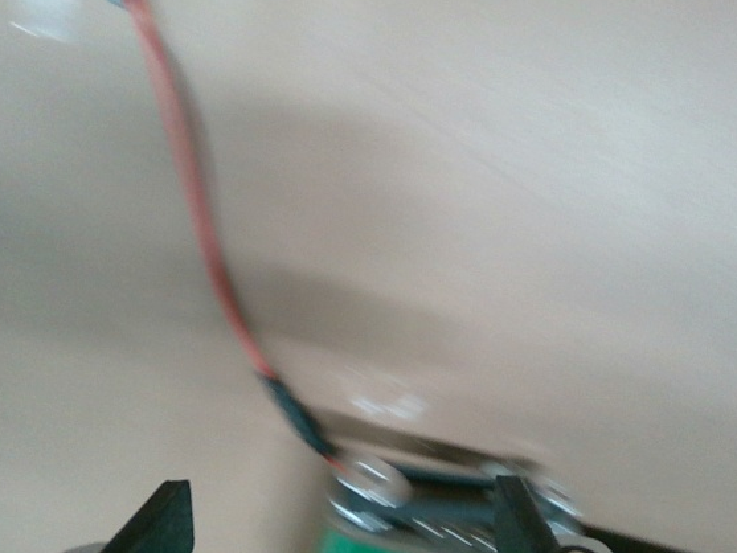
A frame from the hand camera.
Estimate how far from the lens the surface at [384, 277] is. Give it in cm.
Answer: Approx. 26.5 cm.
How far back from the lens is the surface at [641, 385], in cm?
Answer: Approx. 27.4 cm.
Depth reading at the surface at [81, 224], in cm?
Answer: Approx. 26.4 cm.
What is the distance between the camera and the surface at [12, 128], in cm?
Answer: Approx. 25.3 cm.
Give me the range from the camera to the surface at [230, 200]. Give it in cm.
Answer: Approx. 25.8 cm.
